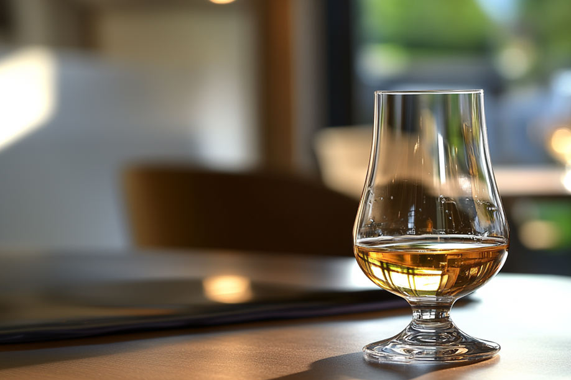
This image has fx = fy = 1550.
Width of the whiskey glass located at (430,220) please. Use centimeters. Roughly 6.5 centimeters.
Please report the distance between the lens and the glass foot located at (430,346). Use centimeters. 65.9 centimeters, roughly.
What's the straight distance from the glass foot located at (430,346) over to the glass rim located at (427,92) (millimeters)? About 111 millimeters.
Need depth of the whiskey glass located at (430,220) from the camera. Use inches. 26.4 inches, roughly.
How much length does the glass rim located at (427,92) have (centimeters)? Probably 4.7 centimeters.
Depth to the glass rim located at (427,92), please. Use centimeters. 67.8 centimeters.
